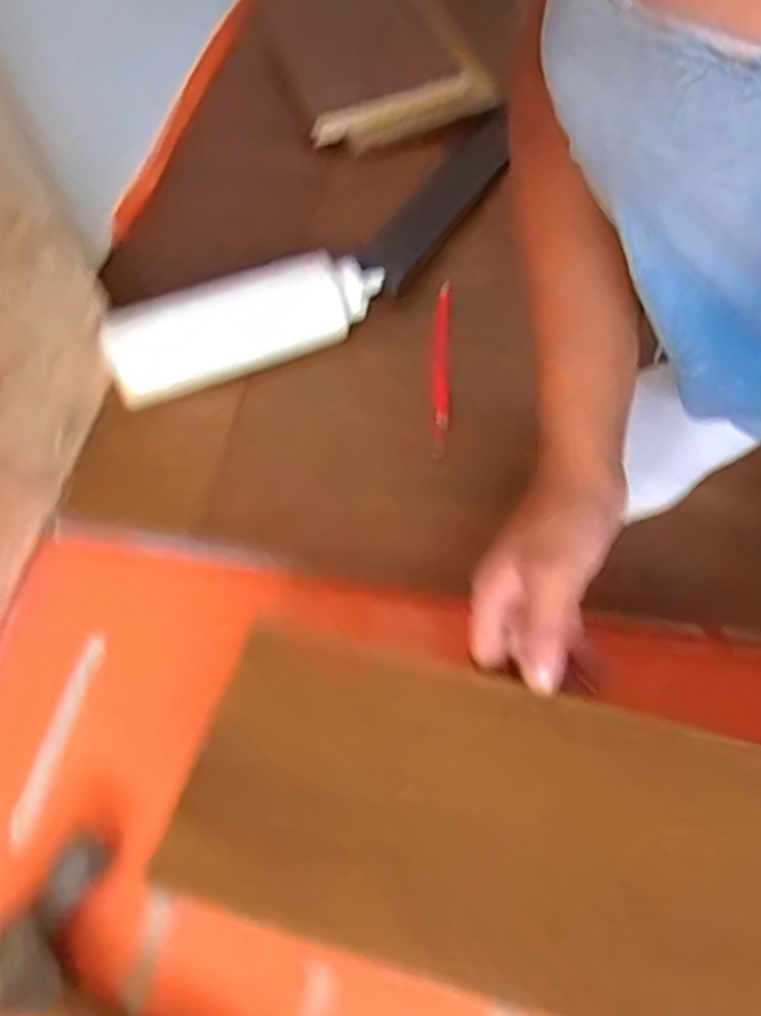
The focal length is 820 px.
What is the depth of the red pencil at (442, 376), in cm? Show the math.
Edges: (441, 287), (440, 451)
True size across the view ≈ 13.1 cm
Size in the image = √((441 − 440)² + (451 − 287)²) = 164 px
Distance = focal length × true size / size in the image = 820 × 13.1 / 164 = 65.5 cm
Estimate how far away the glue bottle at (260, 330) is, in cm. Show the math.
Edges: (106, 366), (385, 279)
True size across the view ≈ 22.9 cm
Size in the image = √((385 − 106)² + (366 − 279)²) = 292 px
Distance = focal length × true size / size in the image = 820 × 22.9 / 292 = 64.3 cm
